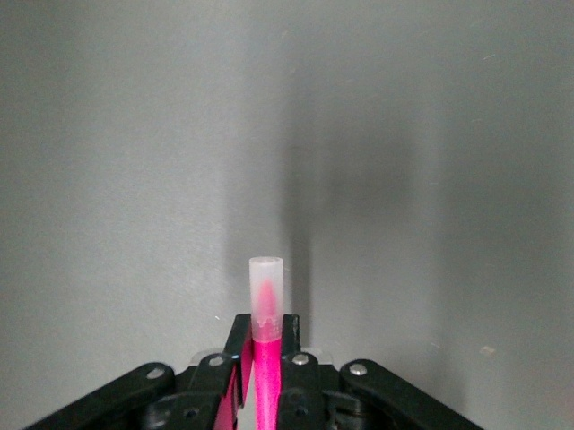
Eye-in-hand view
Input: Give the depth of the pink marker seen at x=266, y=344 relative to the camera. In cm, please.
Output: Roughly 14.9 centimetres from the viewpoint.
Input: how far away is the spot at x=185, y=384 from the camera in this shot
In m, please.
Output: It's 0.114 metres away.
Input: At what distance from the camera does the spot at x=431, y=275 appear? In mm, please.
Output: Close to 279 millimetres.
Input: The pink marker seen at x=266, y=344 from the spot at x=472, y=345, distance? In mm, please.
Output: About 216 millimetres, straight-line.
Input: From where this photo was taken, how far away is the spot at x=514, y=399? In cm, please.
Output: Roughly 28.9 centimetres from the viewpoint.
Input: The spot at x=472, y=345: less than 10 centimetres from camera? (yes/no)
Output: No
